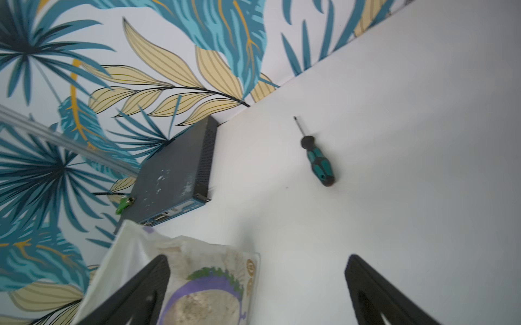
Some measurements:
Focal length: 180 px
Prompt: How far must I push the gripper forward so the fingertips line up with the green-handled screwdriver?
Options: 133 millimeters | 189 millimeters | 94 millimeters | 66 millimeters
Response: 189 millimeters

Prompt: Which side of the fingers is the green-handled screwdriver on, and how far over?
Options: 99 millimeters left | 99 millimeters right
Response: 99 millimeters right

